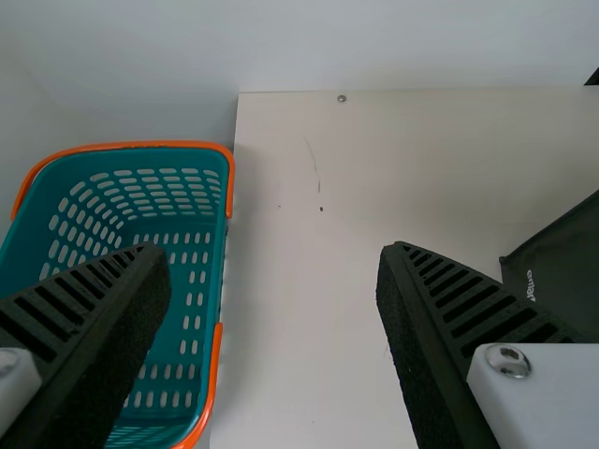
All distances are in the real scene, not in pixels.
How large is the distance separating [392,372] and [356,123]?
0.358 m

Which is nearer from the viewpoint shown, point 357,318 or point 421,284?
point 421,284

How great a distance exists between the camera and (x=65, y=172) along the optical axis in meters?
0.485

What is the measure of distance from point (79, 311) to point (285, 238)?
39.9cm

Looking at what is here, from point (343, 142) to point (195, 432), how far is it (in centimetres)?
41.2

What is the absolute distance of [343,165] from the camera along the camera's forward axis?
530mm

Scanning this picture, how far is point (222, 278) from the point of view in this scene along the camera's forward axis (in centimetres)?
44.8

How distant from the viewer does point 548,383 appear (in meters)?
0.061

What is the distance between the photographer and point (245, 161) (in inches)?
21.17

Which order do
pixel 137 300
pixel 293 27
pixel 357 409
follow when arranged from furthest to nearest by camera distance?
pixel 293 27 → pixel 357 409 → pixel 137 300

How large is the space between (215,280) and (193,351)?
209 mm

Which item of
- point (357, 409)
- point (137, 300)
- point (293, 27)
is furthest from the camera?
point (293, 27)

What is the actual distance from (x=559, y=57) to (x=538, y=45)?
0.046 meters

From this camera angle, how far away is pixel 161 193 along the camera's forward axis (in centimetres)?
58.4

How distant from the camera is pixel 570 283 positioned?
0.324 m

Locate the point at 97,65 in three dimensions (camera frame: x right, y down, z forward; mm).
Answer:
(-308, -236, 553)

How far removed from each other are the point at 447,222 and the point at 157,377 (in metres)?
0.464

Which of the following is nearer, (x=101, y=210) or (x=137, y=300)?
(x=137, y=300)

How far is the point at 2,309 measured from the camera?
3.14 inches

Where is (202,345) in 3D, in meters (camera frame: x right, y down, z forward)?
(-0.145, 0.190, 0.545)

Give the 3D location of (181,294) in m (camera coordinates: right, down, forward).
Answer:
(-0.190, 0.121, 0.585)

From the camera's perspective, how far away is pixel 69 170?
1.606 ft

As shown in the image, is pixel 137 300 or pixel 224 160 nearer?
pixel 137 300
